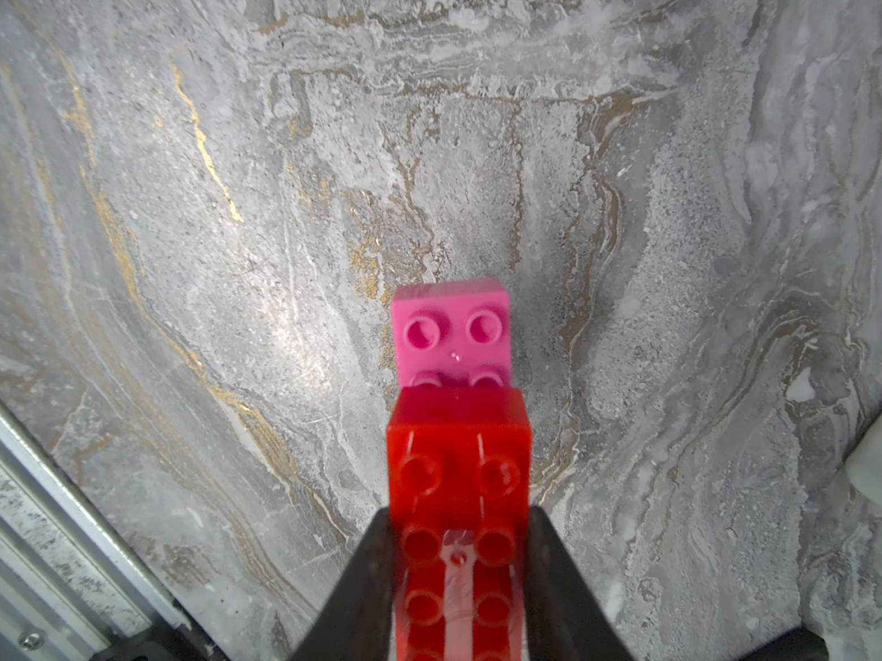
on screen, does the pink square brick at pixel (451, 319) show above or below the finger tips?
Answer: above
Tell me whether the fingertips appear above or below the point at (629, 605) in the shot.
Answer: above
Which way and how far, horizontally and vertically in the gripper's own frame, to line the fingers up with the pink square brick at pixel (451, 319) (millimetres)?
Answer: left: 4mm and up: 45mm
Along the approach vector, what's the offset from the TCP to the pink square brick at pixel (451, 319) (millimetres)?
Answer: 21mm
